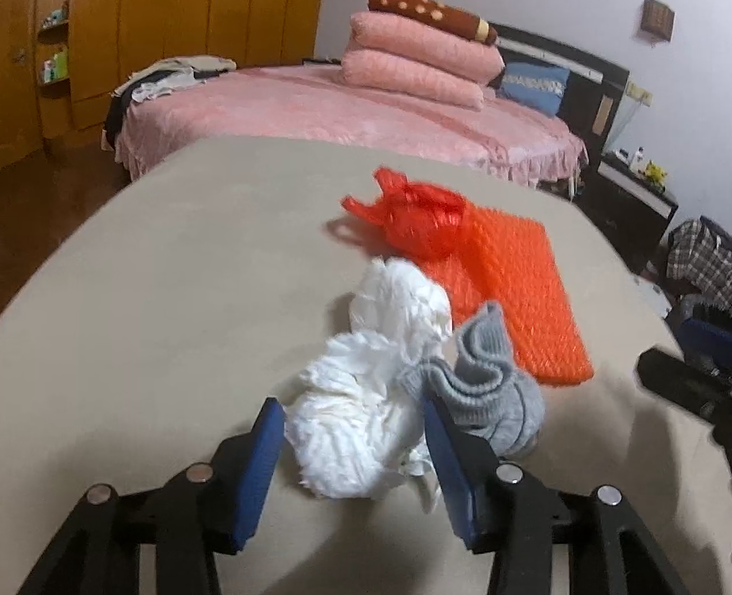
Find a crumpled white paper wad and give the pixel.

<358, 438>

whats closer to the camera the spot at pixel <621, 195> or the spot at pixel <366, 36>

Pretty sure it's the spot at pixel <366, 36>.

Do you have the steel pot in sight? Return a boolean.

false

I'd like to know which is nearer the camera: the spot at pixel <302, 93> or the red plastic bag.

The red plastic bag is nearer.

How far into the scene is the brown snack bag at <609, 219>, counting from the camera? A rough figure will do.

There isn't a brown snack bag in this view.

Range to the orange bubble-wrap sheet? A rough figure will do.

Somewhere near 20 cm.

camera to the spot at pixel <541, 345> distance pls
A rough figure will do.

Roughly 19 cm from the viewpoint.

